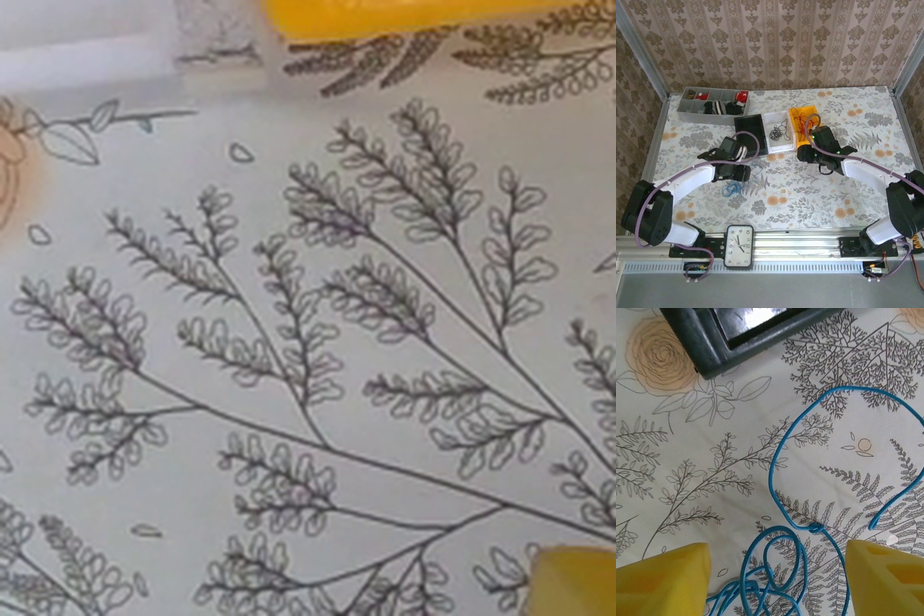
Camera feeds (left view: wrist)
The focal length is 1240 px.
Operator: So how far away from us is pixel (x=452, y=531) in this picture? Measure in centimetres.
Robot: 18.4 cm.
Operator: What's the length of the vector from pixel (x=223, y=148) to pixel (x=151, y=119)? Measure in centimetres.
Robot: 1.4 cm.
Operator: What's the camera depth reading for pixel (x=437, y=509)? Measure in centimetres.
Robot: 18.4 cm.
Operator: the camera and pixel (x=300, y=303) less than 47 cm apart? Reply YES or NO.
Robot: YES.
